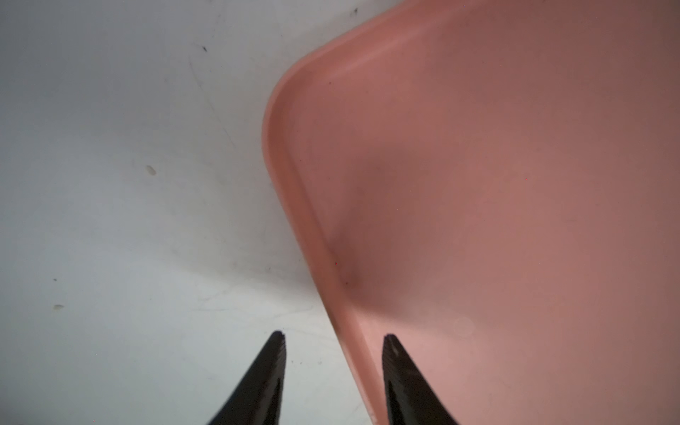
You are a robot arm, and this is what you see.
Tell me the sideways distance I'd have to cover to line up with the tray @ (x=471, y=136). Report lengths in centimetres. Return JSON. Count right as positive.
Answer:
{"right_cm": 5.8}
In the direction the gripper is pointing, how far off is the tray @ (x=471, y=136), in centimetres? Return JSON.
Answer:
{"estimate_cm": 4.1}
